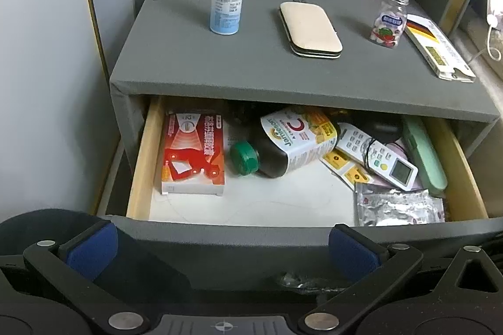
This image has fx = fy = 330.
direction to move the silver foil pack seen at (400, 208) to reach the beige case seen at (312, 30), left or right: left
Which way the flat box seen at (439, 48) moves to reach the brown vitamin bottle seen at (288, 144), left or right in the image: left.
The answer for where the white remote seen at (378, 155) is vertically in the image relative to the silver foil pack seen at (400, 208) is up.
